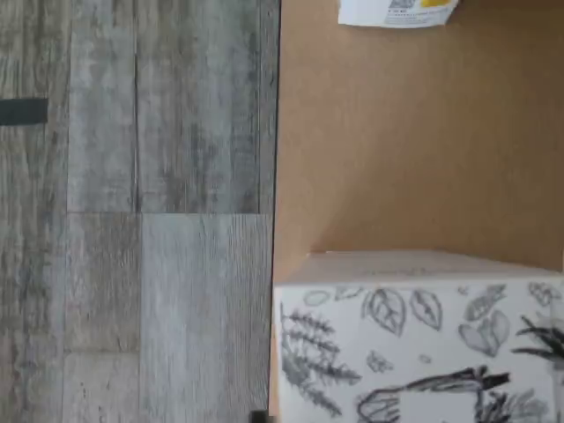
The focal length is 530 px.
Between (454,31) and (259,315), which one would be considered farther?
(259,315)

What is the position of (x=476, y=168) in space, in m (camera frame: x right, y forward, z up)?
(0.100, 0.286, 0.028)

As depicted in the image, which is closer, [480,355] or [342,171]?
[480,355]

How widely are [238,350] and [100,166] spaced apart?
0.160 metres

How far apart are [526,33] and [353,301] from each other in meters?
0.241

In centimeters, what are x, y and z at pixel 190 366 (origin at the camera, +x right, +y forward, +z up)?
(-6.8, 36.7, -10.0)

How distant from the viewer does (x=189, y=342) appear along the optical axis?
36.8 centimetres

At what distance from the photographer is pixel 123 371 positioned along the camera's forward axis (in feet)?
1.211

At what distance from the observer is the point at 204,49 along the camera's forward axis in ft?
1.223

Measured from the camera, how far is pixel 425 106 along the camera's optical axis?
0.947ft

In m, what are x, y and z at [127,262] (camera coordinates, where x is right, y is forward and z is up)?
(-0.113, 0.371, -0.029)

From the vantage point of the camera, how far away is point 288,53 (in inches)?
11.61

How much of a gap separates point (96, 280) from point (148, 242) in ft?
0.146

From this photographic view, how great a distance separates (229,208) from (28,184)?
14.3 centimetres

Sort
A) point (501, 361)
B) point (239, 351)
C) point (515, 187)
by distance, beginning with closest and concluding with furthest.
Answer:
point (501, 361) < point (515, 187) < point (239, 351)

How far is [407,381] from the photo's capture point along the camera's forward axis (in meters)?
0.106

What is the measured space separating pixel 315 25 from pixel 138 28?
147mm

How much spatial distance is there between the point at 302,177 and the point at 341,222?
0.107 feet

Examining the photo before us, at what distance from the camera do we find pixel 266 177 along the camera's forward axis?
14.49 inches

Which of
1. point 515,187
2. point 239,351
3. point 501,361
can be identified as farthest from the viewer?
point 239,351

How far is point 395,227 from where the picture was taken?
288mm

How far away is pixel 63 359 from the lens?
0.371 m
